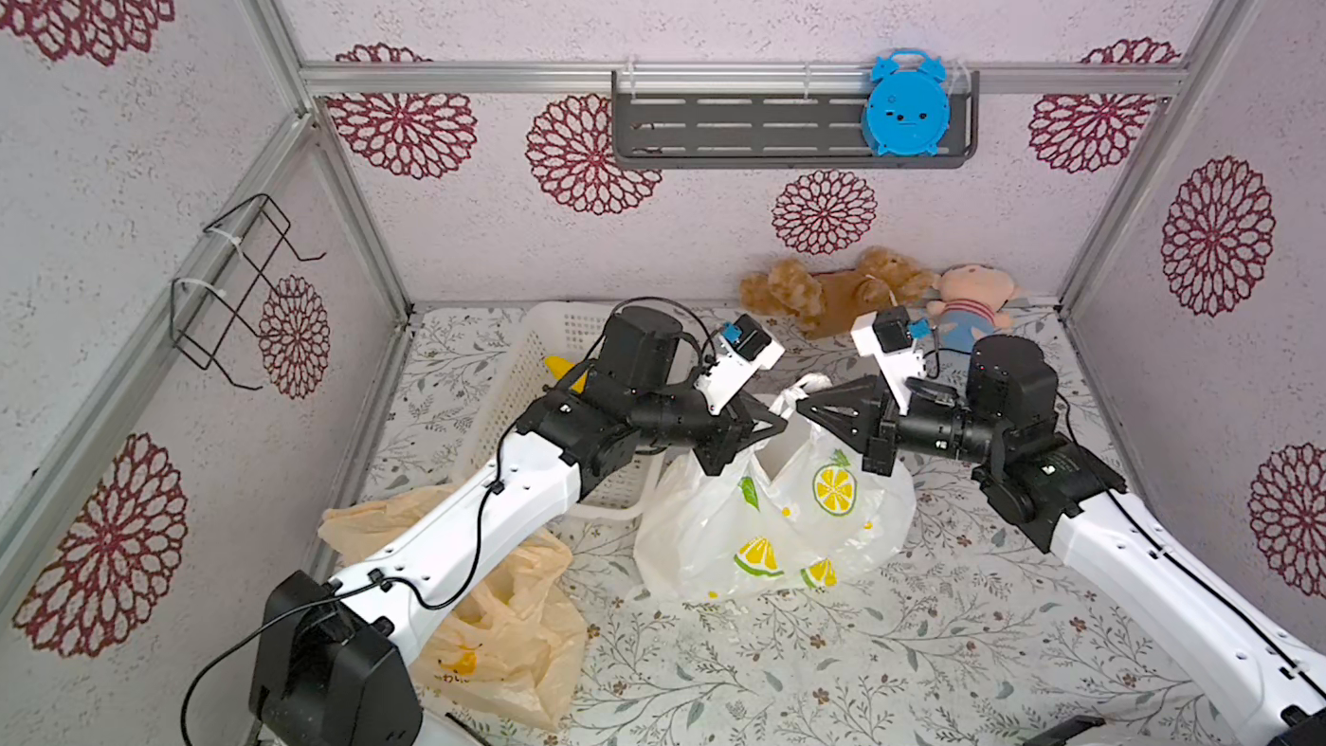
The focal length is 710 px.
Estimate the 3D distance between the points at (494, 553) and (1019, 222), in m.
1.006
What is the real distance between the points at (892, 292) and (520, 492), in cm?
78.8
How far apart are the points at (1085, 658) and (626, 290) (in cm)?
88.1
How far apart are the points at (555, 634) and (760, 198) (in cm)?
70.9
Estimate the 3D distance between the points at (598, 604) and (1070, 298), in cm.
96.1
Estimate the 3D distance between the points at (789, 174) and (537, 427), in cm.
69.1
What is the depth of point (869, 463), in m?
0.648
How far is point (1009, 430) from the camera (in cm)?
57.6
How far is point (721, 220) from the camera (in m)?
1.157
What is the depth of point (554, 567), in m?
0.870
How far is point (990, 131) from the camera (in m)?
1.037
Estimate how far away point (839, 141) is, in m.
0.958
